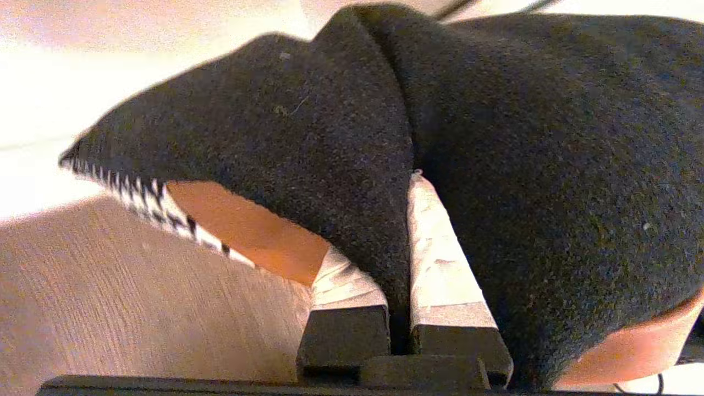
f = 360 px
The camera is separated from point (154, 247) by 26.3 in.
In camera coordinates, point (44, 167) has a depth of 21.7 in.
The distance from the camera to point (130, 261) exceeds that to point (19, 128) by 4.1 in.
